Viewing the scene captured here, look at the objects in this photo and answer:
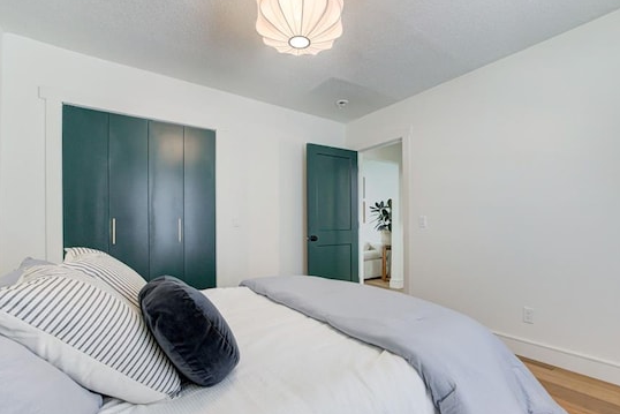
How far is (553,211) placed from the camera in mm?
2281

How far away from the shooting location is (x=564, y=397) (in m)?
1.79

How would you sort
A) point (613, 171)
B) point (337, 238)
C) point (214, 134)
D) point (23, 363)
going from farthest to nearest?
point (337, 238)
point (214, 134)
point (613, 171)
point (23, 363)

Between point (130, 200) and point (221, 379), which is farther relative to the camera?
point (130, 200)

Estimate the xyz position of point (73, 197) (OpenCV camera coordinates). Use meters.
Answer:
(-1.91, -0.07, 2.48)

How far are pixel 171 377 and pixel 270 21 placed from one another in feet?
5.39

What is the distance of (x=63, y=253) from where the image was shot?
2.43m

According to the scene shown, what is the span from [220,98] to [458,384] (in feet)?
10.6

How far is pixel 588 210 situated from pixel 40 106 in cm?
412

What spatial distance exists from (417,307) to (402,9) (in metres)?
1.84

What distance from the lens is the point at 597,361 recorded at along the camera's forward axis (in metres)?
2.00

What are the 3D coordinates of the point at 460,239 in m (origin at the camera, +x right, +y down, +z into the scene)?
(1.42, 0.31, 2.86)

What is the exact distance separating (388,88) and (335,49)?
93 centimetres

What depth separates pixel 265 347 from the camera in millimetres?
1070

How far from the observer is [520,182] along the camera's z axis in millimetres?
2478

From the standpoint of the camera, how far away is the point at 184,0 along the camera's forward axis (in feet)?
6.42

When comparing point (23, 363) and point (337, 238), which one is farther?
point (337, 238)

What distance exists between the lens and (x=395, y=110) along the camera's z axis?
3.56 m

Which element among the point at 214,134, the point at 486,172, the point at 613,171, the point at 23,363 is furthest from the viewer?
the point at 214,134

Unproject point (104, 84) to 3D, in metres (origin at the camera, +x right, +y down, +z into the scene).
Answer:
(-1.75, -1.03, 2.66)

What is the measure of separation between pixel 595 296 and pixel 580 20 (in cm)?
191

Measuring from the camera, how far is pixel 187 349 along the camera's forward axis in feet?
2.59

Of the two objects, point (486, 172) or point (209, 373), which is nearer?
point (209, 373)
